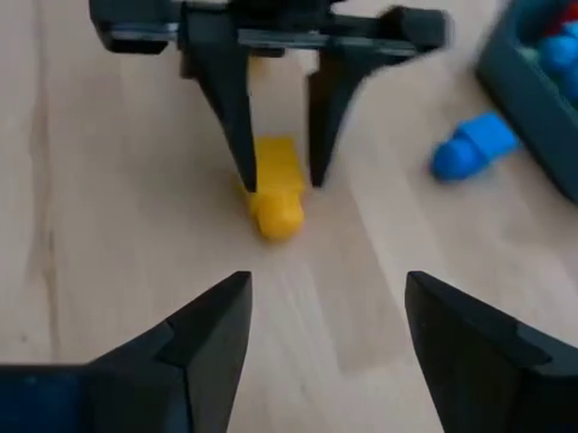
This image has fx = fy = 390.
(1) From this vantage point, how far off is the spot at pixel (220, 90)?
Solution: The spot at pixel (220, 90) sits about 7.4in away.
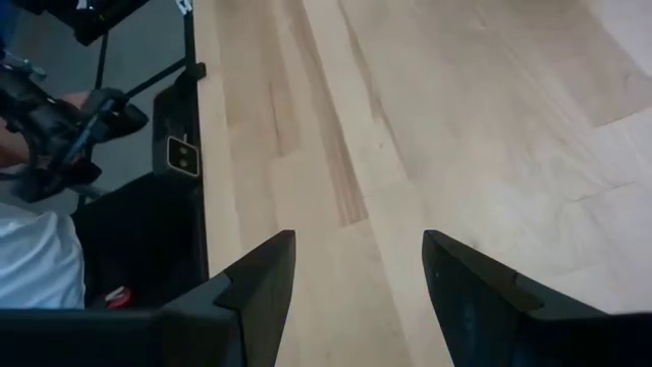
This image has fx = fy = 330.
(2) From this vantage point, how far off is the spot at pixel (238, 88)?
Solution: The spot at pixel (238, 88) sits about 17.0in away.
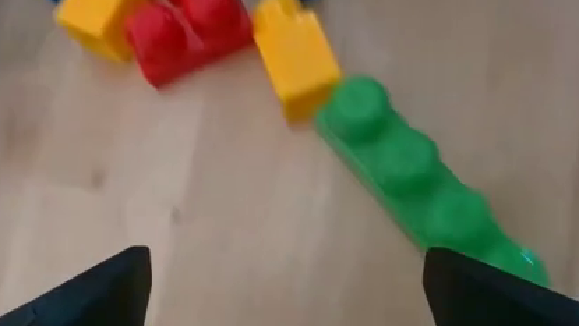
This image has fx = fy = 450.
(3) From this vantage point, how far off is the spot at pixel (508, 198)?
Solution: The spot at pixel (508, 198) sits about 8.9in away.
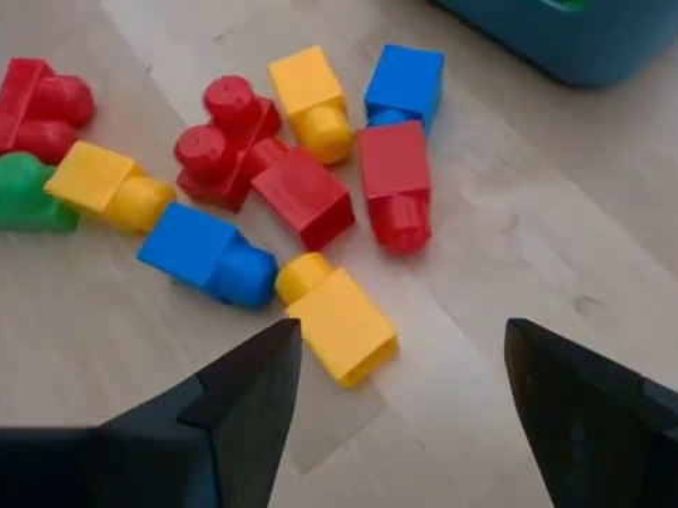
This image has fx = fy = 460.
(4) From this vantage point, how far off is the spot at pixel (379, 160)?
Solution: The spot at pixel (379, 160) sits about 8.4in away.
